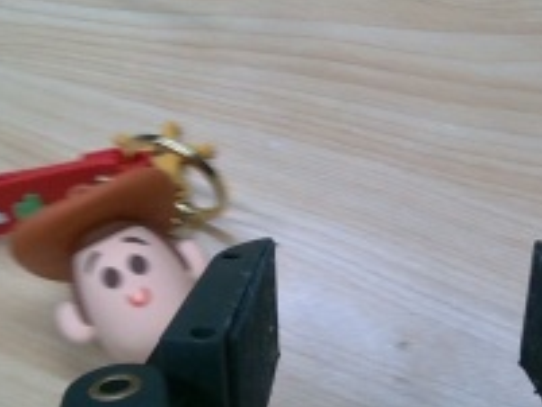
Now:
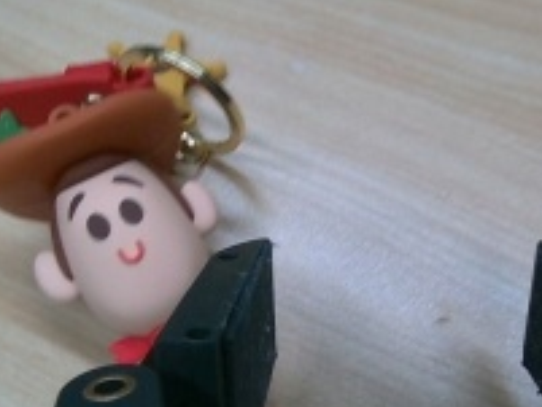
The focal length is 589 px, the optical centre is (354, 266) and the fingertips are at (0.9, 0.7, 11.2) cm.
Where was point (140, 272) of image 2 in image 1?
[147, 313]
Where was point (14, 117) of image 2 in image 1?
[38, 197]
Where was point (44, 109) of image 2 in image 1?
[63, 189]
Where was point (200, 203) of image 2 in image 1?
[194, 258]
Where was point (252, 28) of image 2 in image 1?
[234, 115]
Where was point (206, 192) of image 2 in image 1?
[199, 249]
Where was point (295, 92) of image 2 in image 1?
[271, 165]
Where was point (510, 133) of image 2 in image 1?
[455, 187]
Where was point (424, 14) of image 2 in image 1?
[380, 95]
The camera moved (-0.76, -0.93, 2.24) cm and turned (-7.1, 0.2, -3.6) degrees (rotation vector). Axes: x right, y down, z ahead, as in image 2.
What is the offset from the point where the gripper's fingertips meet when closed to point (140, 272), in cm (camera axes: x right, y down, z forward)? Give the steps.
Match in image 1: (147, 313)
Lens distortion: small
With the camera's turn undone = (147, 313) rotated by (7.1, -0.2, 3.6) degrees = (145, 227)
Shift in y = 227 − 272 = -45 px
Pixels from centre = 227 − 266 = -39 px
Depth = (focal length × move down − pixels from centre × move ahead) ÷ shift = (589 × (-0.93) − (-39) × 2.24) ÷ (-45) = (-547.77 − (-87.36)) ÷ (-45) = -460.41 ÷ (-45) = 10.2 cm
Right of the camera = (x − centre x) × depth ÷ focal length = (140 − 354) × 10.2 ÷ 589 = -3.7 cm
Down from the camera = (y − centre y) × depth ÷ focal length = (272 − 266) × 10.2 ÷ 589 = 0.1 cm
From the fingertips = (right, down, depth) − fingertips = (-3.7, 0.1, 10.2) − (0.9, 0.7, 11.2) = (-4.6, -0.6, -1.0) cm
Is that point where the fingertips would close? maybe
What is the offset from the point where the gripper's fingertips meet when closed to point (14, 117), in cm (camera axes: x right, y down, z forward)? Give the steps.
Match in image 1: (38, 197)
Lens distortion: small
With the camera's turn undone = (38, 197) rotated by (7.1, -0.2, 3.6) degrees = (35, 101)
Shift in x = 35 − 14 = 21 px
Pixels from centre = 35 − 354 = -319 px
Depth = (focal length × move right − pixels from centre × move ahead) ÷ shift = (589 × (-0.76) − (-319) × 2.24) ÷ 21 = (-447.64 − (-714.56)) ÷ 21 = 266.92 ÷ 21 = 12.7 cm
Right of the camera = (x − centre x) × depth ÷ focal length = (14 − 354) × 12.7 ÷ 589 = -7.3 cm
Down from the camera = (y − centre y) × depth ÷ focal length = (117 − 266) × 12.7 ÷ 589 = -3.2 cm
From the fingertips = (right, down, depth) − fingertips = (-7.3, -3.2, 12.7) − (0.9, 0.7, 11.2) = (-8.2, -3.9, 1.5) cm
Is that point where the fingertips would close? no
